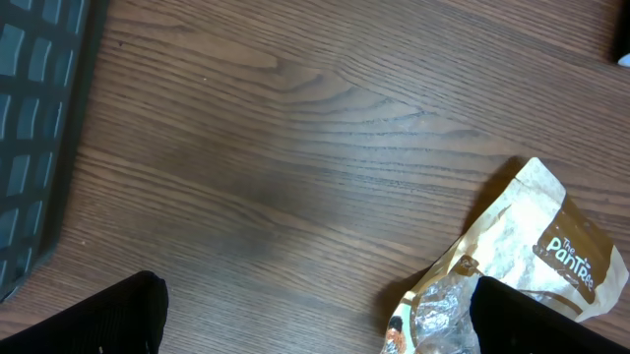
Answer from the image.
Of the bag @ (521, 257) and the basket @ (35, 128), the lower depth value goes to the basket.
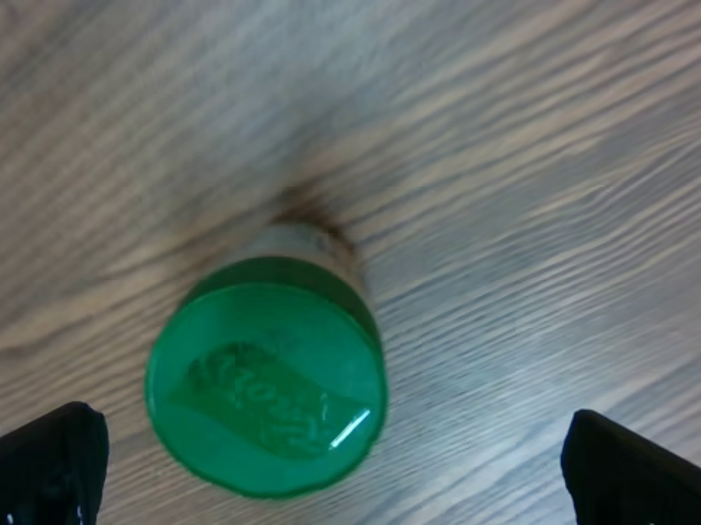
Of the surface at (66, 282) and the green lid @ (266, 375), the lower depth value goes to the green lid @ (266, 375).
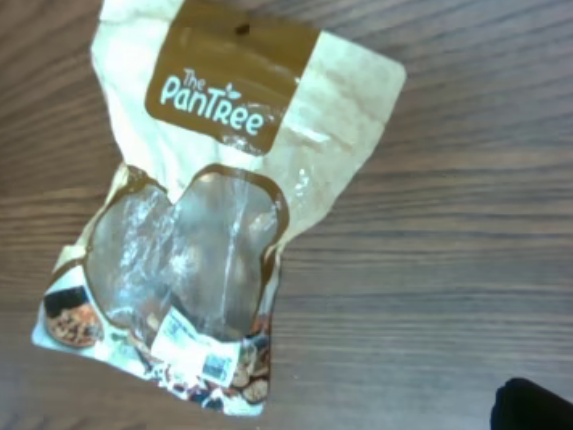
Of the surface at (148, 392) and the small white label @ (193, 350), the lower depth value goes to the small white label @ (193, 350).
